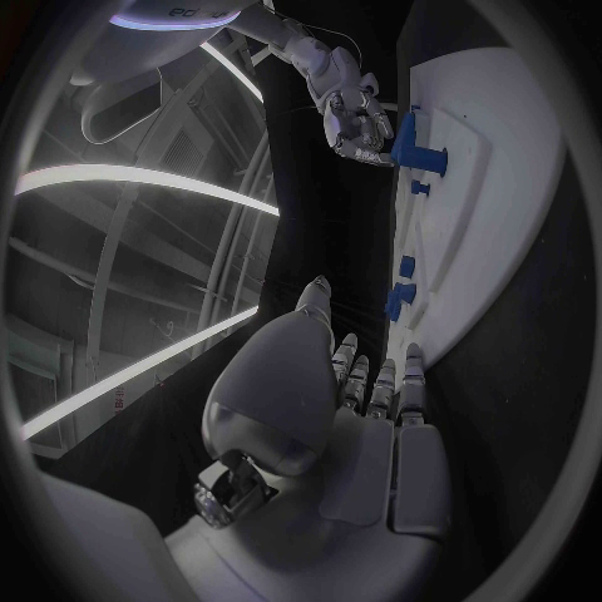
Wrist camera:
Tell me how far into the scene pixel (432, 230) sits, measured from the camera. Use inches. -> 4.8
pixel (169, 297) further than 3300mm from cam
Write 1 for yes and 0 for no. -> 0
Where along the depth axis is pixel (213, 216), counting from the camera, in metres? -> 2.404
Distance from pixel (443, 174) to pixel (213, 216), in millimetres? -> 2973
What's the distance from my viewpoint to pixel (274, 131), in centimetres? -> 125.9
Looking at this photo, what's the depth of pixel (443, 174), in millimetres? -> 90
